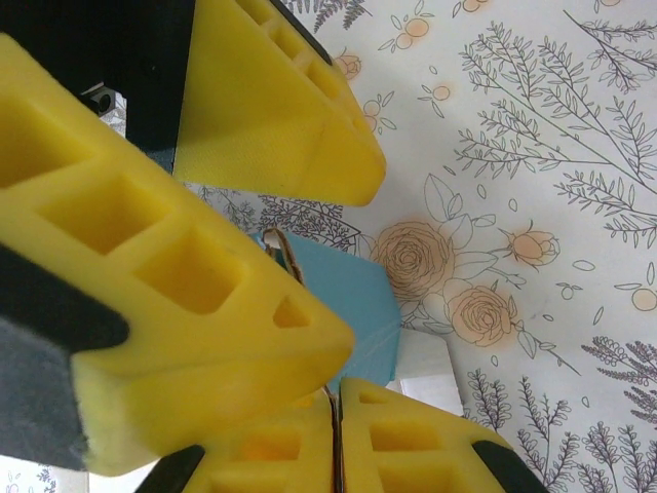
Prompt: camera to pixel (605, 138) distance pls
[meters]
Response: Roughly 0.181 meters.

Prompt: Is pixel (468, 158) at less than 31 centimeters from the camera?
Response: Yes

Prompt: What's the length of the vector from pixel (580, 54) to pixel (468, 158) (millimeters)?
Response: That's roughly 71 millimeters.

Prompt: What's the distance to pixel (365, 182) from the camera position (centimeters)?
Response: Somewhere near 10.7 centimeters.

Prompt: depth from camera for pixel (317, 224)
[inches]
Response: Somewhere near 8.5 inches.

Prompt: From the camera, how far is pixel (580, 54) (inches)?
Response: 7.5 inches.

